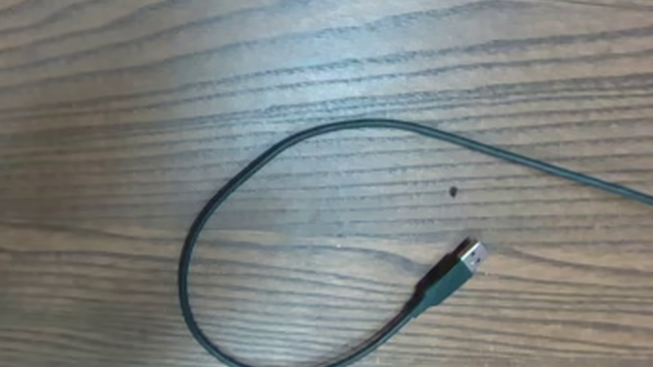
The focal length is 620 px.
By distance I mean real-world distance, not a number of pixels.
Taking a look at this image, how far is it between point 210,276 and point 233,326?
0.028 metres

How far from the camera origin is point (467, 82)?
1.032 feet

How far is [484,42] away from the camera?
12.38 inches

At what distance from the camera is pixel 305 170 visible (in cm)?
30.2

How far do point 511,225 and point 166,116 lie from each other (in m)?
0.181

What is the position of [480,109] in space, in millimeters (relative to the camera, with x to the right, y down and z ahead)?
(74, -36, 317)

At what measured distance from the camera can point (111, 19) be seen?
0.911ft

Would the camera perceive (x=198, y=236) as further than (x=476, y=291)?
No

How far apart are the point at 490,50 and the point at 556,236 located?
0.102 m

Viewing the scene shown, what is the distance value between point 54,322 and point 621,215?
293 millimetres

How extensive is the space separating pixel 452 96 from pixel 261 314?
0.142 metres

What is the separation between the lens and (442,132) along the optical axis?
314 millimetres

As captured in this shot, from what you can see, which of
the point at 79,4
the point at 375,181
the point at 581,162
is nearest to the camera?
the point at 79,4

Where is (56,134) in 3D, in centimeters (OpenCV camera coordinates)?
(-12.5, -2.3, 27.7)

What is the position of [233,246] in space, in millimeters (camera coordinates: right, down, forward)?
(-46, 31, 298)

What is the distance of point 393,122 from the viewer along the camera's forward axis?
30.9 cm

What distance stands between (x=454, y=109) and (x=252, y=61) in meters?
0.101

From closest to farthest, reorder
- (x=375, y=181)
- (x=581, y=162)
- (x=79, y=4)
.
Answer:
(x=79, y=4), (x=375, y=181), (x=581, y=162)

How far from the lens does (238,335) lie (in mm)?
303

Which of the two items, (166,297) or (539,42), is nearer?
(166,297)

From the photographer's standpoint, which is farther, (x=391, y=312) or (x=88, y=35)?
(x=391, y=312)

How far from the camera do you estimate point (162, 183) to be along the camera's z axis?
289mm

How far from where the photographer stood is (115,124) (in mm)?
282
